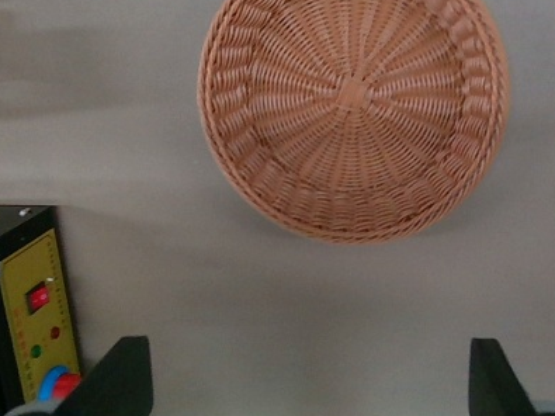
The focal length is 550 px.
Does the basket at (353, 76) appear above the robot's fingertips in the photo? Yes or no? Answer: Yes.
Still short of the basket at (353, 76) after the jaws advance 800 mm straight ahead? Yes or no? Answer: No
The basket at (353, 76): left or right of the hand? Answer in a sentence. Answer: Measured against the claw, the basket at (353, 76) lies right.
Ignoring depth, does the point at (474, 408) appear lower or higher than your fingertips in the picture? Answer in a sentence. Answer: In the picture, the point at (474, 408) appears lower than the fingertips.
